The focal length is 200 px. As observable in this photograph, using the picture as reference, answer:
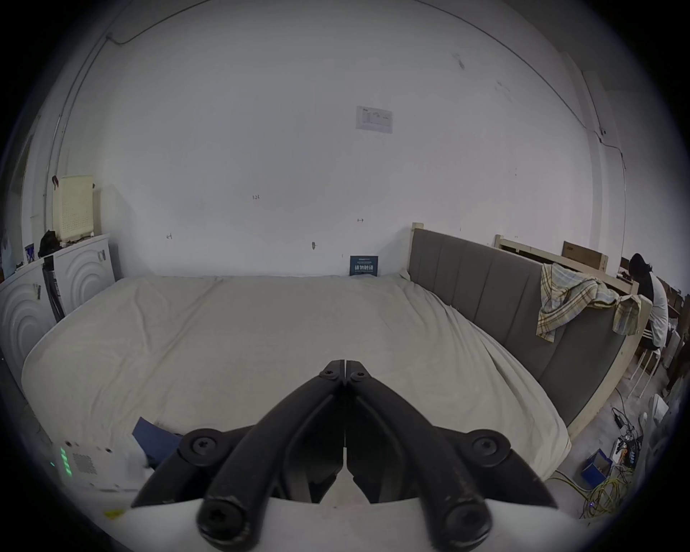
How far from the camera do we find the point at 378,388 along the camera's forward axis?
0.082m

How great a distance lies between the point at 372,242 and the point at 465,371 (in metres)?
0.922

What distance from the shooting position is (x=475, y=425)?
0.293 meters

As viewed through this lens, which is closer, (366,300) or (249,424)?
(249,424)

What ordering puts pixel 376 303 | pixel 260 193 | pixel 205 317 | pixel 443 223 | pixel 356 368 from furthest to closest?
pixel 443 223 > pixel 260 193 > pixel 376 303 > pixel 205 317 > pixel 356 368

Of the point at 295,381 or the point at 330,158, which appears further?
the point at 330,158

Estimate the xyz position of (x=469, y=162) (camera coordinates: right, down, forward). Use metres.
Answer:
(0.903, -0.821, 1.146)

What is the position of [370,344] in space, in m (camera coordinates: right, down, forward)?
(0.077, 0.202, 0.581)

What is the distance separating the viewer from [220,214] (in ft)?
3.372

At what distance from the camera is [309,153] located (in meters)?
1.012

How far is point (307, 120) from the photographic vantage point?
0.940 meters

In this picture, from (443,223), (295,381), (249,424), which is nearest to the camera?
(249,424)

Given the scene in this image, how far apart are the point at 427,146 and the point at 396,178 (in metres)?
0.332

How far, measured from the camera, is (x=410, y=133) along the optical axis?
1041 millimetres

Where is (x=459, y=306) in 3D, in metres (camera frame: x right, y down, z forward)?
(0.441, 0.117, 0.704)

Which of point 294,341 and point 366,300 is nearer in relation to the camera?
point 294,341

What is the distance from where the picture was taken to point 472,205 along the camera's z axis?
1.251 m

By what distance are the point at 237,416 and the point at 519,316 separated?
73.6cm

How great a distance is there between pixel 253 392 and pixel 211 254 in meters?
1.017

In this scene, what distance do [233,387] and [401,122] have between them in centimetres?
150.4

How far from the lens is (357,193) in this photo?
1.125 metres

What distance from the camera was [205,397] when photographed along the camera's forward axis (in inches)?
13.32

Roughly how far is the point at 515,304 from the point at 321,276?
3.345ft
